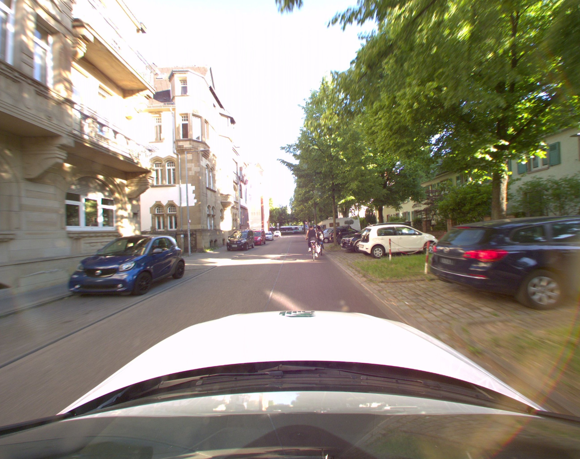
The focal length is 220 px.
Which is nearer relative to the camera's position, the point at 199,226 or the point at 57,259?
the point at 57,259

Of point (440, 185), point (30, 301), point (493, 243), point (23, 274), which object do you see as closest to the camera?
point (493, 243)

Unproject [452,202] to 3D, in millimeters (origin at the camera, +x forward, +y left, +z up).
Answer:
(15241, -11121, 1757)

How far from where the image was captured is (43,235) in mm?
6355

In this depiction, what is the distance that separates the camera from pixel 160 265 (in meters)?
6.42

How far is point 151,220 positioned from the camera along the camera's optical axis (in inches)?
683

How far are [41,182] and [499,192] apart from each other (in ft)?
75.2

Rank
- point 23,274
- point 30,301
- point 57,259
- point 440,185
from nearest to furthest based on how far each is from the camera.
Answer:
point 30,301, point 23,274, point 57,259, point 440,185

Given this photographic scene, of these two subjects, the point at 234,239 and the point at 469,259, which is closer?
the point at 469,259

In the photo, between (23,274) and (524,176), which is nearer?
(23,274)

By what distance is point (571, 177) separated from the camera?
10.6 m

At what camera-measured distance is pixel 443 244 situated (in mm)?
4648

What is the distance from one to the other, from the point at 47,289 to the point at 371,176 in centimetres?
1493

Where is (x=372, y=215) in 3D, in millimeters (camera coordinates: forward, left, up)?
(37750, -13662, 2118)

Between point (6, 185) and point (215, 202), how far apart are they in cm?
1493

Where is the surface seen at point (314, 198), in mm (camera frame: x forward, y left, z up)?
(26568, -2441, 3641)

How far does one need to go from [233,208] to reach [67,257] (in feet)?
67.8

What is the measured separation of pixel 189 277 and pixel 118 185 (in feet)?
17.6

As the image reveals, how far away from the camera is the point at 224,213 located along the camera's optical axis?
23.2 metres

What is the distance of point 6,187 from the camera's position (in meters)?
5.70

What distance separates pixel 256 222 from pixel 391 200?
3667cm

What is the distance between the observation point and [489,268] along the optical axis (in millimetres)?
3690

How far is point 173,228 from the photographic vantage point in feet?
71.2
